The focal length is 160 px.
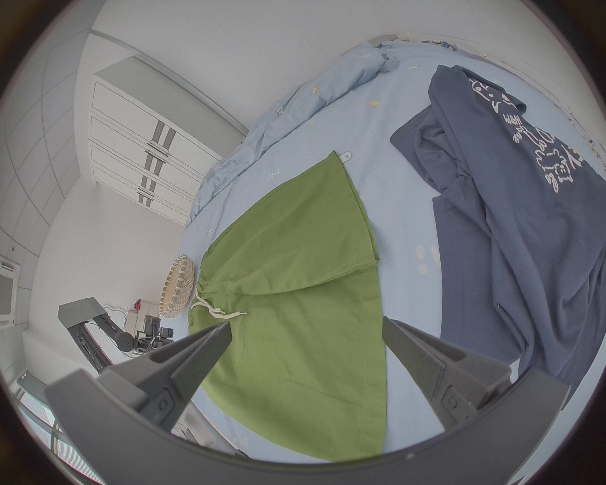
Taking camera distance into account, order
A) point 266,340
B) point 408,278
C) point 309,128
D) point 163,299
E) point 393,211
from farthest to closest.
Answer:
point 163,299 → point 309,128 → point 266,340 → point 393,211 → point 408,278

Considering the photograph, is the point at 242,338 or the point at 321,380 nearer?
the point at 321,380

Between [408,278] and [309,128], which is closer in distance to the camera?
[408,278]

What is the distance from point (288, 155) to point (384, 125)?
11.17 inches

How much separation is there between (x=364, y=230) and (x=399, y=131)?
201mm

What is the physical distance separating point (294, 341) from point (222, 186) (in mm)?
855

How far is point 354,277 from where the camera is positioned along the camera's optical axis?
7.29 inches

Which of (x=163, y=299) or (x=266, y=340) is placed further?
(x=163, y=299)

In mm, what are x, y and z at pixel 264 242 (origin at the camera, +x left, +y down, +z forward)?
(69, -1, 296)

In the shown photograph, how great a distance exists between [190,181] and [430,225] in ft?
6.301

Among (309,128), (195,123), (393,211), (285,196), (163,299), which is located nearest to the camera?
(393,211)

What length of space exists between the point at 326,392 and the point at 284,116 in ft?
2.511

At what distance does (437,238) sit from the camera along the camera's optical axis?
14.6cm

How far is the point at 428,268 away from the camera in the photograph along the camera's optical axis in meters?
0.143

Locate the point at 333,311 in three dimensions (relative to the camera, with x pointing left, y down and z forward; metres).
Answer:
(-0.038, 0.082, 0.188)

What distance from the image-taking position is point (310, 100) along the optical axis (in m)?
0.458

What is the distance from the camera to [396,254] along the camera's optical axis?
0.560 ft

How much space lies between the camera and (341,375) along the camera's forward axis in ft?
0.488

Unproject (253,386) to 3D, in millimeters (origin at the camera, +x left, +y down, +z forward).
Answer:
(77, 229, 203)

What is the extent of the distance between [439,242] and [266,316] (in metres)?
0.263

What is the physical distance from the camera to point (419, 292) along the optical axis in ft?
0.460

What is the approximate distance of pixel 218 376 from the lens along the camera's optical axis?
0.239m

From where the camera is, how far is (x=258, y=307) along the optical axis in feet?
0.891
